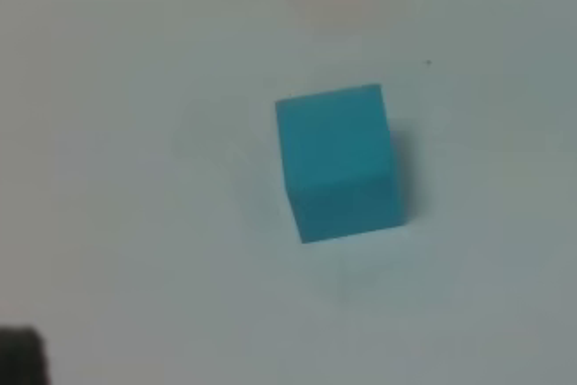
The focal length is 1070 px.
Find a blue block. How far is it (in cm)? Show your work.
Location: (337, 145)
Edge pixels: (327, 94), (351, 233)
Apparent size = √((351 - 327)² + (233 - 94)²) = 141 px
Actual size ≈ 5.3 cm
Depth = focal length · actual size / apparent size = 1070 · 5.3 / 141 = 40.2 cm
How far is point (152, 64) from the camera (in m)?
0.461
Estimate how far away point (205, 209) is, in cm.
41.4
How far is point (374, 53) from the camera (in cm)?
45.7
